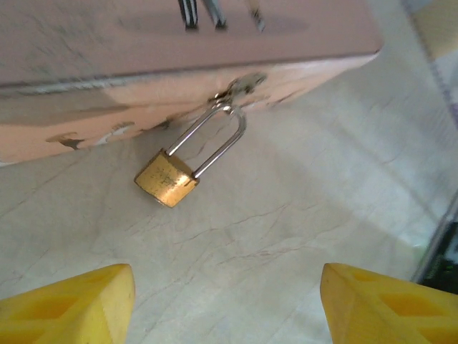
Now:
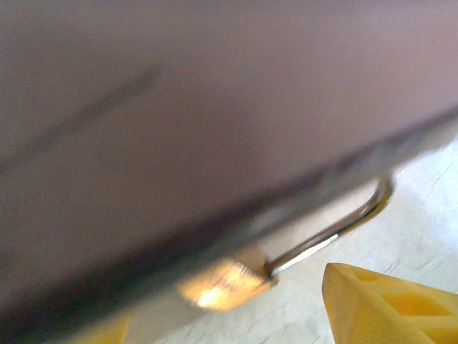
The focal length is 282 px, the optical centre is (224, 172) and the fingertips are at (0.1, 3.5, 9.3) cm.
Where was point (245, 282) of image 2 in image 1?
[180, 178]
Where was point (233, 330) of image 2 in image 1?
[177, 224]
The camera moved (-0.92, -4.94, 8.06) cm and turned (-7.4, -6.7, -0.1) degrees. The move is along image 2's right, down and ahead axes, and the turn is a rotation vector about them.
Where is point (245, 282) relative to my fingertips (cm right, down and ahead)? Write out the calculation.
Same point in image 1: (180, 178)
Lens distortion: small
Corrected for the turn = (180, 178) rotated by (7.4, 6.7, 0.1) degrees = (213, 142)
Disparity in y = 142 - 282 = -140 px
Pixels from centre = 142 - 172 = -30 px
Depth = (focal length * move down - pixels from centre * move ahead) / disparity = (282 * (-4.94) - (-30) * 8.06) / (-140) = (-1393.08 - (-241.8)) / (-140) = -1151.28 / (-140) = 8.2 cm
Right of the camera = (x - centre x) * depth / focal length = (245 - 224) * 8.2 / 282 = 0.6 cm
Down from the camera = (y - centre y) * depth / focal length = (282 - 172) * 8.2 / 282 = 3.2 cm
Offset = (right, down, depth) - fingertips = (0.6, 3.2, 8.2) - (0.1, 3.5, 9.3) = (0.5, -0.3, -1.1) cm
Between the fingers? yes
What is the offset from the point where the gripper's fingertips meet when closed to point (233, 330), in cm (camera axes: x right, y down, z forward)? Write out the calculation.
Same point in image 1: (177, 224)
Lens distortion: small
Corrected for the turn = (177, 224) rotated by (7.4, 6.7, 0.1) degrees = (211, 187)
Disparity in y = 187 - 330 = -143 px
Pixels from centre = 187 - 172 = 15 px
Depth = (focal length * move down - pixels from centre * move ahead) / disparity = (282 * (-4.94) - 15 * 8.06) / (-143) = (-1393.08 - 120.9) / (-143) = -1513.98 / (-143) = 10.6 cm
Right of the camera = (x - centre x) * depth / focal length = (233 - 224) * 10.6 / 282 = 0.3 cm
Down from the camera = (y - centre y) * depth / focal length = (330 - 172) * 10.6 / 282 = 5.9 cm
Offset = (right, down, depth) - fingertips = (0.3, 5.9, 10.6) - (0.1, 3.5, 9.3) = (0.2, 2.4, 1.3) cm
Between the fingers? no
